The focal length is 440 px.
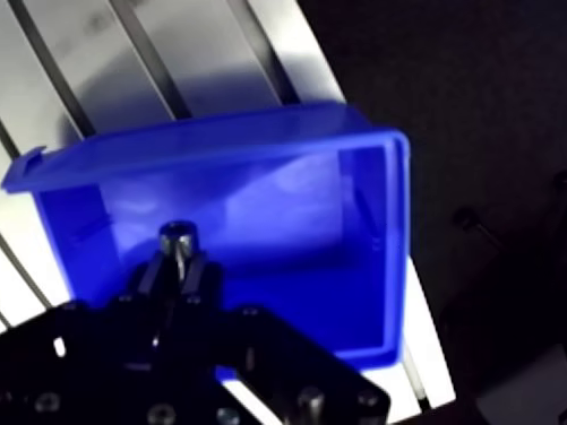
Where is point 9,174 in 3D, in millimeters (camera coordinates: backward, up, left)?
(-157, 17, 116)

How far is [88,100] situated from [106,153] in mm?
60

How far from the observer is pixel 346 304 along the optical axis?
0.210m

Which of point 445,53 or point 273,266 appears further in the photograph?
point 445,53

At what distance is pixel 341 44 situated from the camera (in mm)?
1049

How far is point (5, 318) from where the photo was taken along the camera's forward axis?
0.884 feet

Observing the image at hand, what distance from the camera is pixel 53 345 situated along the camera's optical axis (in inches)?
4.49

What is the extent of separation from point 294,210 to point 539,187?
128.2cm

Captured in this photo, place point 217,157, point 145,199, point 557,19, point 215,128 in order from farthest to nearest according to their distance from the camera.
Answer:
point 557,19
point 145,199
point 215,128
point 217,157

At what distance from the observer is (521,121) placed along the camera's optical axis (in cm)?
113.2

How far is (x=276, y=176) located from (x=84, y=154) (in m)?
0.097

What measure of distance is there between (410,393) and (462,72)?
1.023 metres

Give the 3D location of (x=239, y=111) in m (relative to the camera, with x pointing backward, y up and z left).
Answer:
(-0.206, 0.049, 0.021)

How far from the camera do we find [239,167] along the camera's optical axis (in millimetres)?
220

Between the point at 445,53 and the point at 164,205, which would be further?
the point at 445,53

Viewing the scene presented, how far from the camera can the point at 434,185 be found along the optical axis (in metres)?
1.209

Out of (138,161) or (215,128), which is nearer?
(138,161)

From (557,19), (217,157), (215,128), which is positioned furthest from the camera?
(557,19)

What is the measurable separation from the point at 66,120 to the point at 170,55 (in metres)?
0.067

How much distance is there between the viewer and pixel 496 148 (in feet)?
3.822

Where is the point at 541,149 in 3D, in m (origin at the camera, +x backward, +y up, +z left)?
(-1.166, 0.198, -0.803)

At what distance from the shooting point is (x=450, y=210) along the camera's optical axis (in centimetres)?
124.3

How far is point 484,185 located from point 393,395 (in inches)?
42.67
